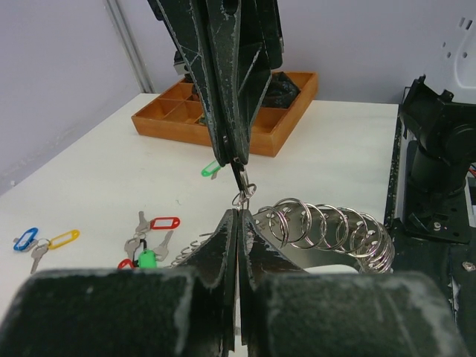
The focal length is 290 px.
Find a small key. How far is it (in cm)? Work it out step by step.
Pixel: (131, 245)
Edges: (127, 255), (135, 238)
Span in pixels = sqrt((135 - 127)**2 + (255 - 238)**2) = 19 px
Real span ~ 2.7 cm
Distance from the camera = focal length * real span / span in pixels = 290 * 2.7 / 19 = 41.2 cm
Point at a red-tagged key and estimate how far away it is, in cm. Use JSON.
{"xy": [162, 222], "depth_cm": 45.2}
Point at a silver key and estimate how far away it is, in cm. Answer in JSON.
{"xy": [161, 252], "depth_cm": 40.7}
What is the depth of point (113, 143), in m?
0.675
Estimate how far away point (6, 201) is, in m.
0.574
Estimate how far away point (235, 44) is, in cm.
14.7
